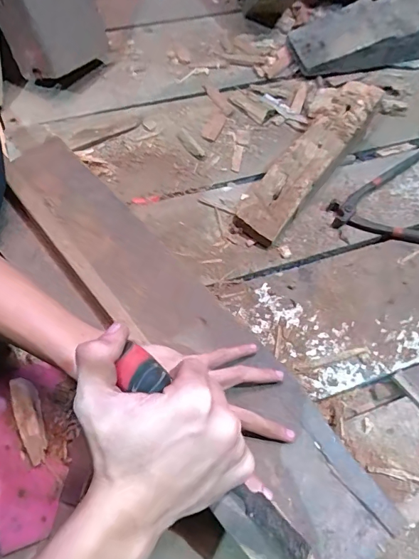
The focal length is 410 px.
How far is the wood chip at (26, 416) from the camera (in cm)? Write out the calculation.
Edge pixels: (19, 377), (38, 465)
Physical span ≈ 9.9 cm
Span in pixels = √((38 − 19)² + (465 − 377)²) = 90 px
Depth = focal length × physical span ÷ span in pixels = 410 × 9.9 ÷ 90 = 45.1 cm
